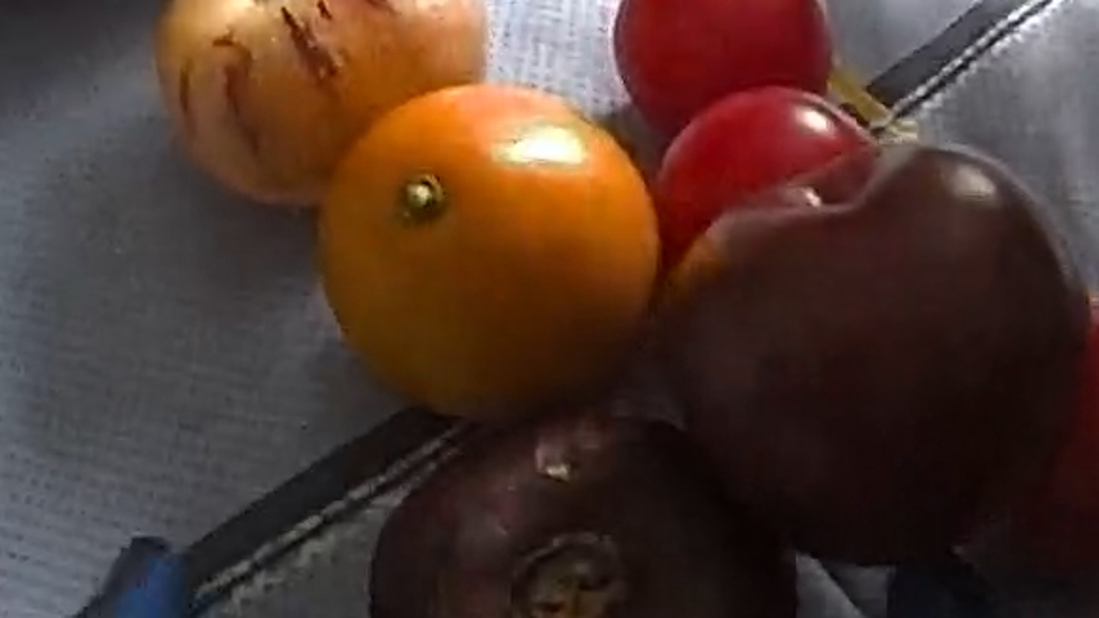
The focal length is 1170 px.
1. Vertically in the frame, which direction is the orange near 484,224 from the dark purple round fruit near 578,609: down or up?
up
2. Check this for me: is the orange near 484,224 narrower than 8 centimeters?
yes
